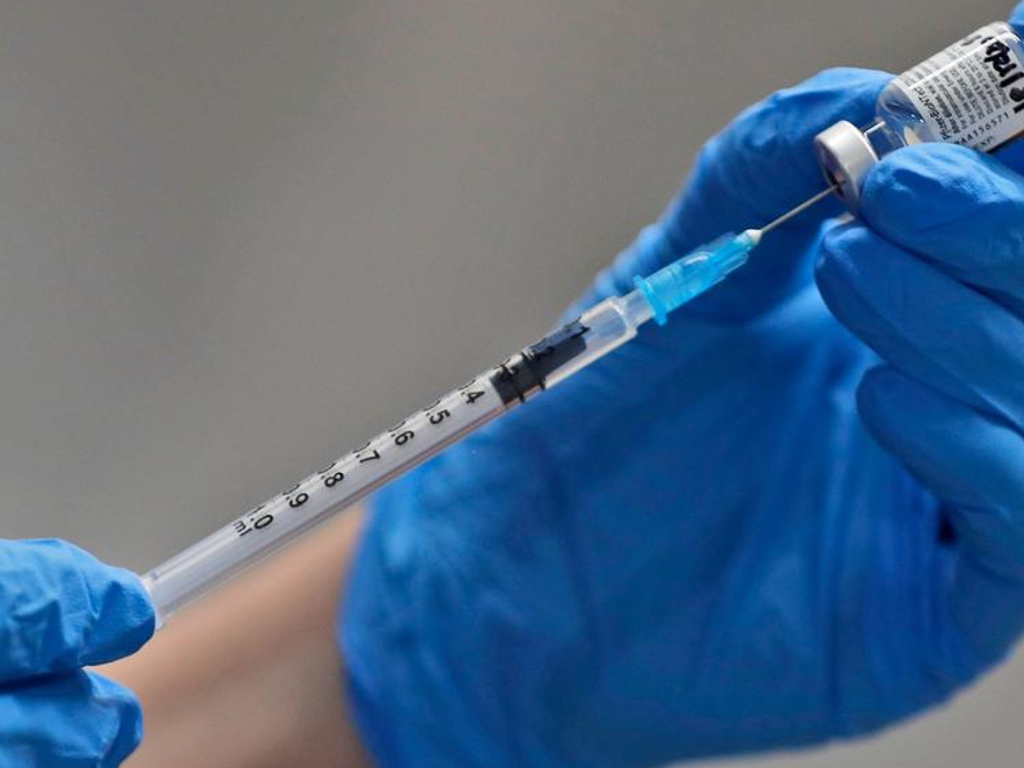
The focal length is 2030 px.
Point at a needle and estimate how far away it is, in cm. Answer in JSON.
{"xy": [789, 215], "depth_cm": 29.4}
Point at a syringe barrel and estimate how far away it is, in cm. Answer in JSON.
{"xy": [395, 451], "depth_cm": 30.1}
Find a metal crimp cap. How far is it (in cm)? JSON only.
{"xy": [845, 159], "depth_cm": 28.7}
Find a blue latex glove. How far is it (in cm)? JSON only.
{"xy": [759, 476], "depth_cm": 33.9}
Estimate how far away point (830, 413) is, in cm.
33.7
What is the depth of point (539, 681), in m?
0.34
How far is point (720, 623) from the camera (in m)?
0.33
